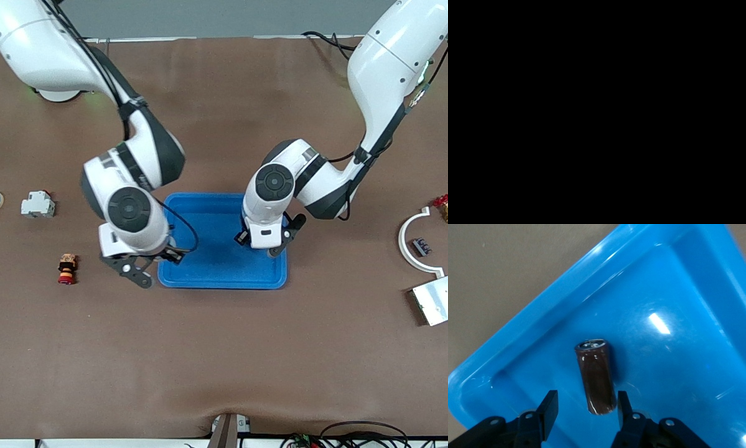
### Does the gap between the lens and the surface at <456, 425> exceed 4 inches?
yes

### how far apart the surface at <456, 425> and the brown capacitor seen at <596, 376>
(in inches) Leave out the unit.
7.1

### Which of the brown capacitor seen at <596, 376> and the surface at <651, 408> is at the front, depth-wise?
brown capacitor seen at <596, 376>

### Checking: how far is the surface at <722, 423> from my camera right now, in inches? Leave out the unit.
7.4

